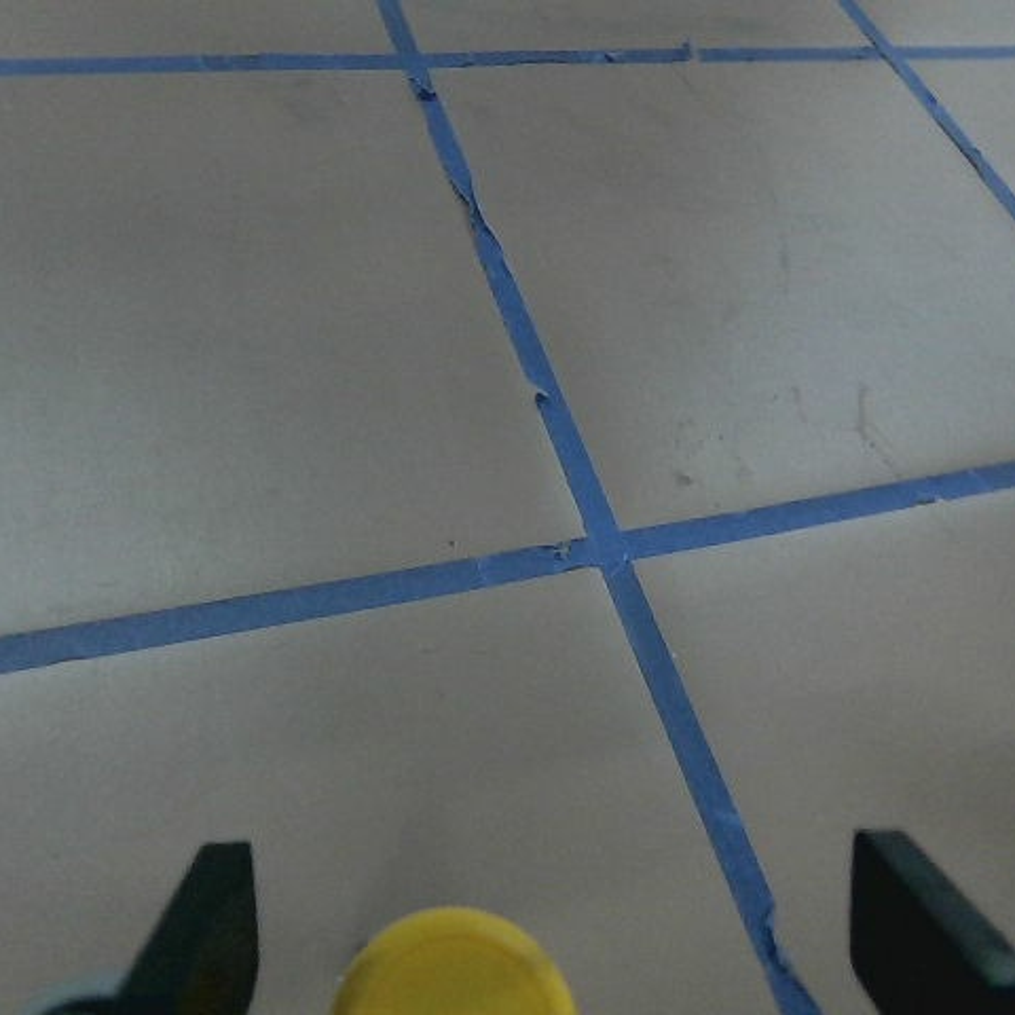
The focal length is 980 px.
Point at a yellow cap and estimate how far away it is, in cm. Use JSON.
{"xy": [443, 961], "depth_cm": 20.0}
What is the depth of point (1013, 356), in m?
0.365
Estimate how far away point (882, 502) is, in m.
0.316
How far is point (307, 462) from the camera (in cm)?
28.9
